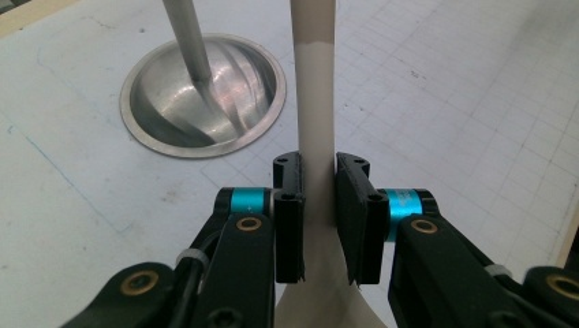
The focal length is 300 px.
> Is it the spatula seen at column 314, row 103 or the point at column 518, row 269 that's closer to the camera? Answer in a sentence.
Out of the spatula seen at column 314, row 103 and the point at column 518, row 269, closest to the camera is the spatula seen at column 314, row 103.
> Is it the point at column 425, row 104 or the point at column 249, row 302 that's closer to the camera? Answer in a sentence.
Out of the point at column 425, row 104 and the point at column 249, row 302, closest to the camera is the point at column 249, row 302.
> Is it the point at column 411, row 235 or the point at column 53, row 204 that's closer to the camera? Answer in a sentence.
Out of the point at column 411, row 235 and the point at column 53, row 204, closest to the camera is the point at column 411, row 235.
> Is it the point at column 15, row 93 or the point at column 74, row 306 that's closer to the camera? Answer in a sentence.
Out of the point at column 15, row 93 and the point at column 74, row 306, closest to the camera is the point at column 74, row 306.
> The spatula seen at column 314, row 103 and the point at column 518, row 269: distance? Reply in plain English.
Straight-line distance, the spatula seen at column 314, row 103 to the point at column 518, row 269: 0.205 meters.
